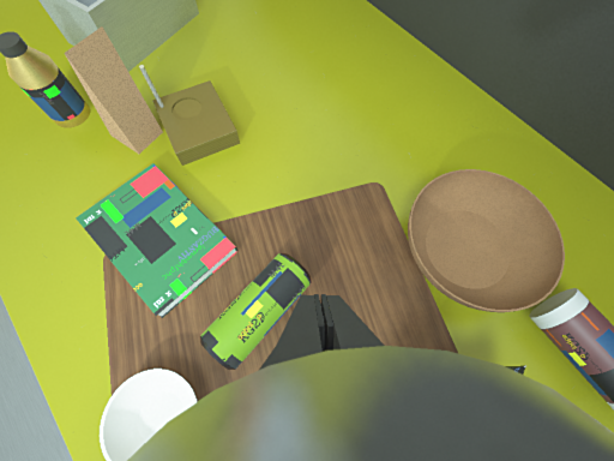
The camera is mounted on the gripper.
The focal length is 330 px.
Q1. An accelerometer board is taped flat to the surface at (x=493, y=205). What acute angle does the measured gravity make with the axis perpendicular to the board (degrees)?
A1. 40

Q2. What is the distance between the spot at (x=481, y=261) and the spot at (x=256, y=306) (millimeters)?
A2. 295

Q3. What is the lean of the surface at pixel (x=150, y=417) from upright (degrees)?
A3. 90

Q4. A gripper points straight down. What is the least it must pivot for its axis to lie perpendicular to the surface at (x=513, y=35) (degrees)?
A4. 90

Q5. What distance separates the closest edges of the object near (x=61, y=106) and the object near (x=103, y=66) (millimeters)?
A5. 54

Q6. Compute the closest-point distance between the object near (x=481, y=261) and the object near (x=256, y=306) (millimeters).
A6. 124

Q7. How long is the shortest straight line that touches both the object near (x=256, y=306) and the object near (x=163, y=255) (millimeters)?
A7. 51

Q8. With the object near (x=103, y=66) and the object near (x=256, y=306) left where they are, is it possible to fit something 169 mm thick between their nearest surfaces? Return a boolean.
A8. True

